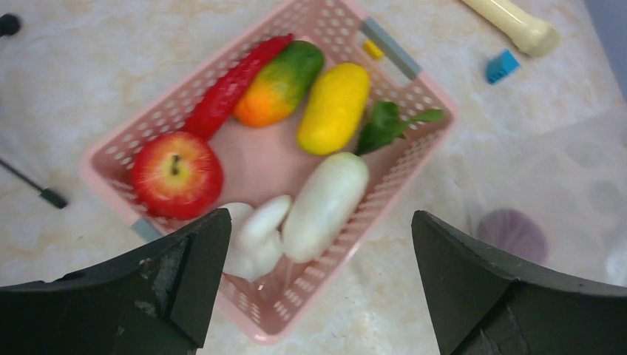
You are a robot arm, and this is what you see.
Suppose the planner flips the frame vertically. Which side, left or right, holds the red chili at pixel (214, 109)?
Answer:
left
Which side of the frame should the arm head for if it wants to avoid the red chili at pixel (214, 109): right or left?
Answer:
right
